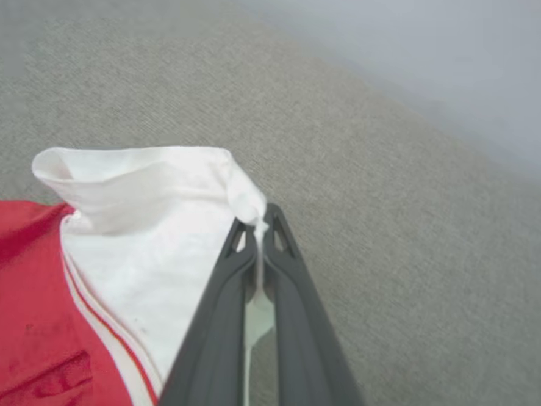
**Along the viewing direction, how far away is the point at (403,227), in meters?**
Looks like 0.216 m.

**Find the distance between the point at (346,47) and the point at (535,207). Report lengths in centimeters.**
My estimate is 30.3 cm.

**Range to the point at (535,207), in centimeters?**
The depth is 25.2 cm.

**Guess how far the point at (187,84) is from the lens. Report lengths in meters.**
Roughly 0.239 m.

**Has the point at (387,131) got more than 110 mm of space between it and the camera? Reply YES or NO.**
YES

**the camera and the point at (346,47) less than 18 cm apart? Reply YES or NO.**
NO

